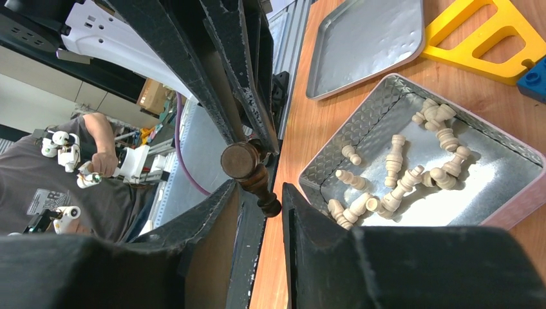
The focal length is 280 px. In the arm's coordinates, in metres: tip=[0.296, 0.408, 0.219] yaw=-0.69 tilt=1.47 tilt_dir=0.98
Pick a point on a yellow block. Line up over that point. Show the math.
Yellow block: pixel (507, 24)
Where the gripper would land: (266, 189)
Error right in the picture ≈ 0.146 m
Error up in the picture ≈ 0.178 m
Picture right, in the arm's axes = (cos(yaw), sin(yaw)) = (cos(-0.69), sin(-0.69)) = (0.771, -0.637)
Picture up, in the arm's axes = (-sin(yaw), cos(yaw)) = (0.637, 0.771)
Move = error right × picture right + error up × picture up = 0.146 × (0.771, -0.637) + 0.178 × (0.637, 0.771) = (0.226, 0.044) m
New position = tip + move = (0.296, 0.408) + (0.226, 0.044) = (0.522, 0.452) m
Length of the move = √(0.226² + 0.044²) = 0.230 m
Lined up before the move (within 0.02 m)? 0.230 ≥ 0.02, so no
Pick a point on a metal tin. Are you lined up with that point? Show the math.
Metal tin: pixel (370, 38)
Where the gripper would land: (266, 189)
Error right in the picture ≈ 0.023 m
Error up in the picture ≈ 0.288 m
Picture right, in the arm's axes = (cos(yaw), sin(yaw)) = (cos(-0.69), sin(-0.69)) = (0.771, -0.637)
Picture up, in the arm's axes = (-sin(yaw), cos(yaw)) = (0.637, 0.771)
Move = error right × picture right + error up × picture up = 0.023 × (0.771, -0.637) + 0.288 × (0.637, 0.771) = (0.201, 0.207) m
New position = tip + move = (0.296, 0.408) + (0.201, 0.207) = (0.497, 0.615) m
Length of the move = √(0.201² + 0.207²) = 0.289 m
Lined up (within 0.02 m)? 0.289 ≥ 0.02, so no
